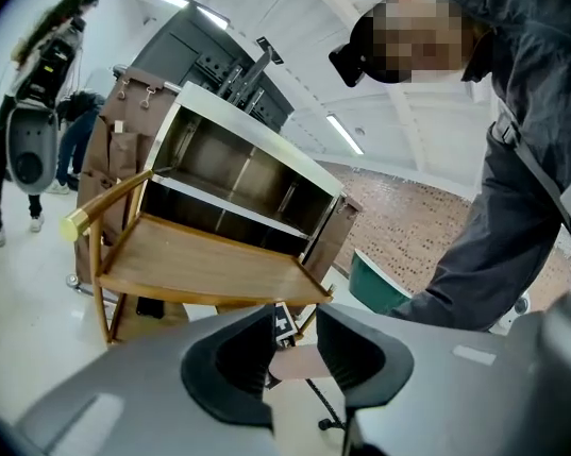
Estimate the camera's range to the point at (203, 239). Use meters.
0.503 m.

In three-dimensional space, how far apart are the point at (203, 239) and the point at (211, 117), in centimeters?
38.8 cm.

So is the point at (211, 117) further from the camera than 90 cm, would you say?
Nope.

